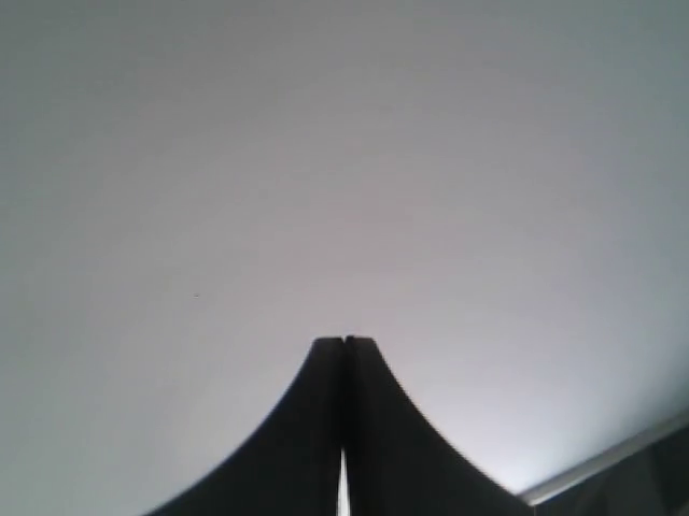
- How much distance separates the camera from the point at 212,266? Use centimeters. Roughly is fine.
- The point at 212,266 sits about 58 cm away.
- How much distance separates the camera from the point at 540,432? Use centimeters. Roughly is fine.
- The point at 540,432 sits about 118 cm away.
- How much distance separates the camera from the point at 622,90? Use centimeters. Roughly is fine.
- The point at 622,90 sits about 69 cm away.
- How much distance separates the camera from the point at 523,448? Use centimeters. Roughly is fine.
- The point at 523,448 sits about 119 cm away.
